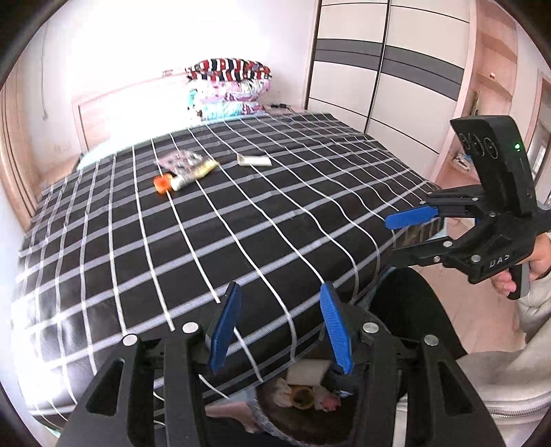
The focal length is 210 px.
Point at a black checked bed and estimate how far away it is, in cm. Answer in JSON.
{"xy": [241, 220], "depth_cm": 23.9}
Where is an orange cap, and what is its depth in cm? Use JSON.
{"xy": [162, 183], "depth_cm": 26.1}
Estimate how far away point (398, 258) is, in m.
0.140
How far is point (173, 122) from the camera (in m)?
1.304
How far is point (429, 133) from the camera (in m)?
1.202
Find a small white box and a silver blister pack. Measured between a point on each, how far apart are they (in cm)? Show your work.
Small white box: at (254, 160), depth ≈ 33.9 cm
Silver blister pack: at (179, 160), depth ≈ 30.4 cm
Gap in the image plane ≈ 12.2 cm
Depth gap = 33.9 - 30.4 = 3.5 cm
Distance = √(gap in the image plane² + depth gap²) = √(12.2² + 3.5²) = 12.7 cm
